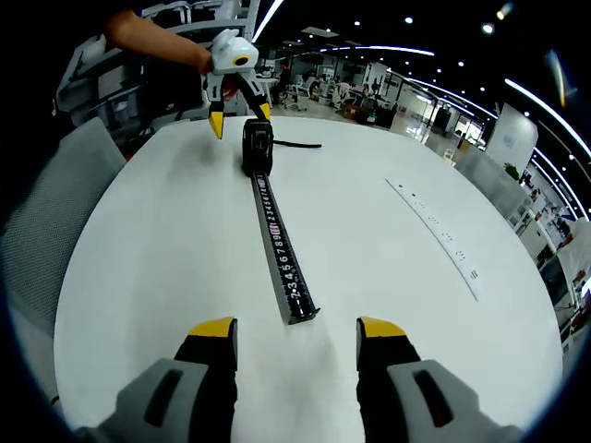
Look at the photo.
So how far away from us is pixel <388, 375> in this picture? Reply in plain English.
The camera is separated from pixel <388, 375> by 2 in.

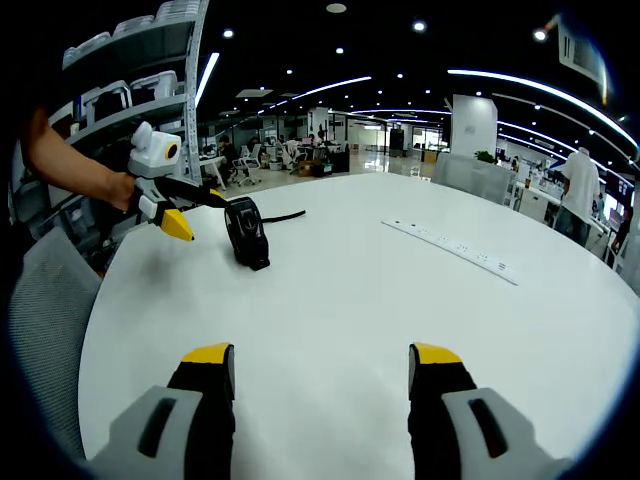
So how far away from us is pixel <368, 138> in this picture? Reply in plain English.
The camera is separated from pixel <368, 138> by 210 in.

